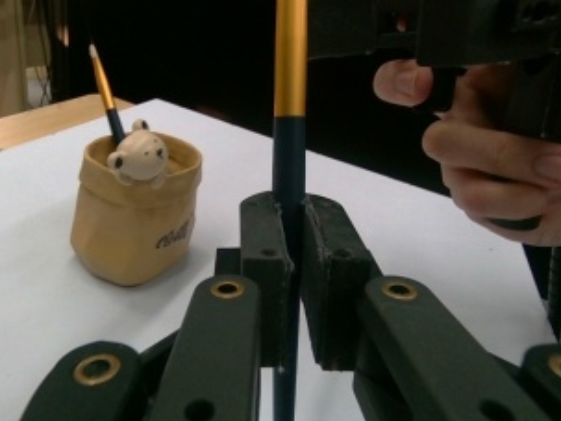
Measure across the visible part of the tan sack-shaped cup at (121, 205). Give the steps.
True size ≈ 7.2 cm
Opposite edges: (78, 198), (193, 217)
Size in the image = √((193 − 78)² + (217 − 198)²) = 117 px
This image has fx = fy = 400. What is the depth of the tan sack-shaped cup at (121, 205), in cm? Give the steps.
Distance = focal length × true size ÷ size in the image = 400 × 7.2 ÷ 117 = 24.6 cm
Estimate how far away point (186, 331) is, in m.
0.063
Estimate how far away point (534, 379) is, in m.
0.057
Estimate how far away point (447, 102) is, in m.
0.186
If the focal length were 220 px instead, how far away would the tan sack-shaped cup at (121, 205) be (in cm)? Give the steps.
Distance = focal length × true size ÷ size in the image = 220 × 7.2 ÷ 117 = 13.5 cm
